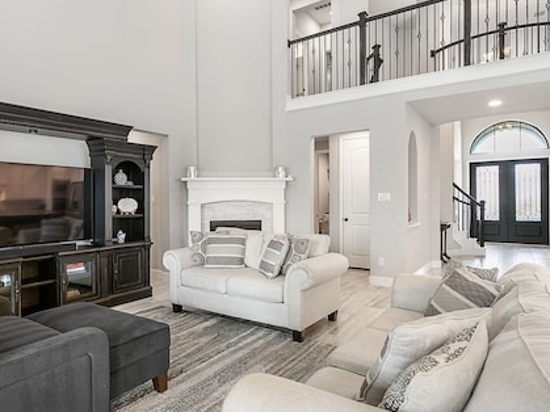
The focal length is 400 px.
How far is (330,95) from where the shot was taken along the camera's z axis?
609 centimetres

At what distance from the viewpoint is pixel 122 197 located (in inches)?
198

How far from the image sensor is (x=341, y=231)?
287 inches

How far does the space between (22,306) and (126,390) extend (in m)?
2.43

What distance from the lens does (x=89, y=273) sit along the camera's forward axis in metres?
4.17

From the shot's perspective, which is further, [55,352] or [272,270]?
[272,270]

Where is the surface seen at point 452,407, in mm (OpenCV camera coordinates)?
(474, 548, 1145)

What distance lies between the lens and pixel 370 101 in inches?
229

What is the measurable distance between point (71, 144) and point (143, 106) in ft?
4.31

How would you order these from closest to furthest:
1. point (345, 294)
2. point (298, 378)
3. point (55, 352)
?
point (55, 352)
point (298, 378)
point (345, 294)

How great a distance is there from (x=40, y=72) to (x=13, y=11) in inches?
25.9

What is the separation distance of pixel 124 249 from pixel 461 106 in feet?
16.5

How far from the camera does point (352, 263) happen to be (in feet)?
23.5

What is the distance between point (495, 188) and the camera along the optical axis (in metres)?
11.4

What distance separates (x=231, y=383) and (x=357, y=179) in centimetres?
509

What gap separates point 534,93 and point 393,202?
2.11 m

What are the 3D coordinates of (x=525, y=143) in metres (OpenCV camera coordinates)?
(6.37, -1.61, 11.03)

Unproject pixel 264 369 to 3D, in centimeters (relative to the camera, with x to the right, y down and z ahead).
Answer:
(-9, 118, 287)

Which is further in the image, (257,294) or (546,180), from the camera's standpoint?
(546,180)

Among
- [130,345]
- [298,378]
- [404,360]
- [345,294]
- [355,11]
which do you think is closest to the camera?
[404,360]

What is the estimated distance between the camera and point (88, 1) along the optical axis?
15.6 feet

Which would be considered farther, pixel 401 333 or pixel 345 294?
pixel 345 294

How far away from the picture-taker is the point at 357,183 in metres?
7.13
